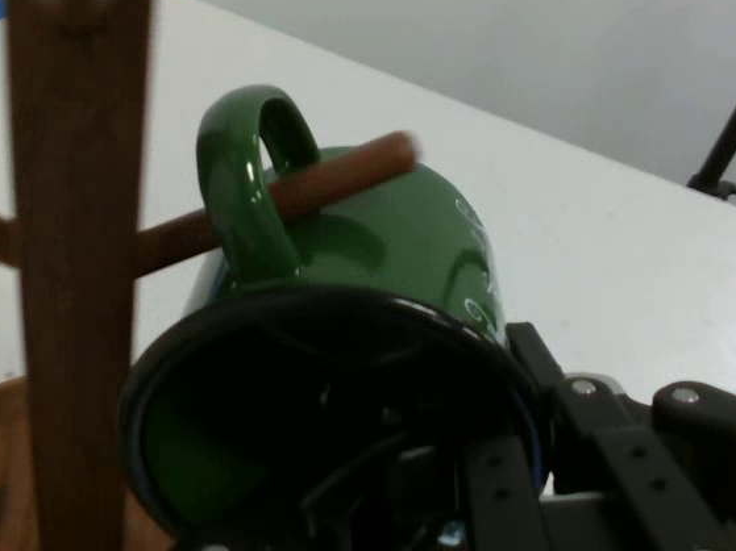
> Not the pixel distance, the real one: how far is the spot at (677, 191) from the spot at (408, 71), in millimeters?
481 millimeters
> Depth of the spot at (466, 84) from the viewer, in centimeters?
94.1 centimeters
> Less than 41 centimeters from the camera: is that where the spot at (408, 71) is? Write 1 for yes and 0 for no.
0
